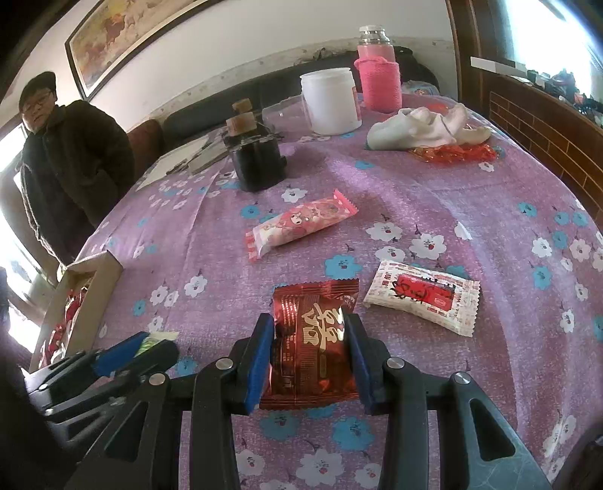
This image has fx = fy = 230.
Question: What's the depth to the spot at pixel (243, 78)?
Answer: It's roughly 117cm from the lens.

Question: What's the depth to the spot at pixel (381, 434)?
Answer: It's roughly 9cm from the lens.

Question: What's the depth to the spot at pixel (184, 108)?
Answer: It's roughly 121cm from the lens.

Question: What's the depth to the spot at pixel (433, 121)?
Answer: It's roughly 20cm from the lens.

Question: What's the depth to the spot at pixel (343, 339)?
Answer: It's roughly 10cm from the lens.

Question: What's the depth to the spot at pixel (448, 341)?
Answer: It's roughly 11cm from the lens.

